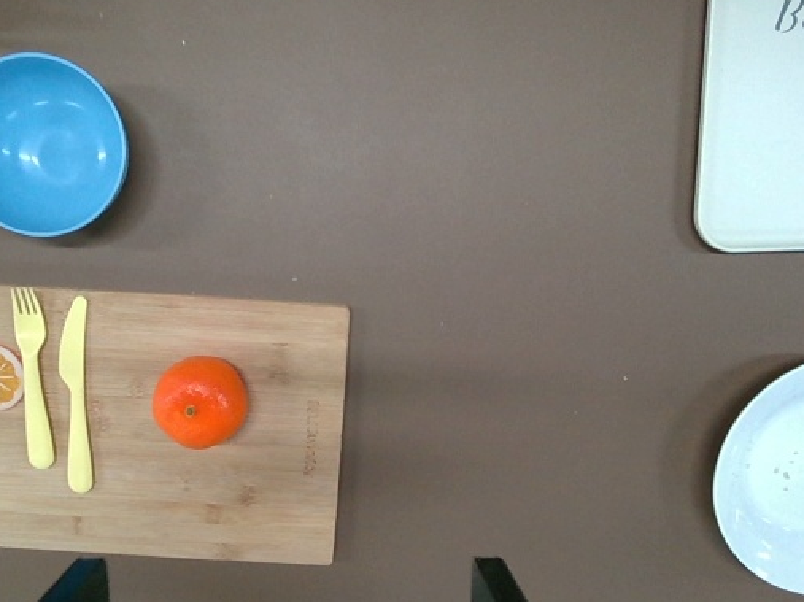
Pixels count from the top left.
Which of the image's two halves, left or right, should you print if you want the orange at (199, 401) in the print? left
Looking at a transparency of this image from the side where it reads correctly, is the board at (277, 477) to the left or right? left
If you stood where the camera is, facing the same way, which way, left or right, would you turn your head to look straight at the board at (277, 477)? left
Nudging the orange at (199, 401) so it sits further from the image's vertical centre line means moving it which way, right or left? left
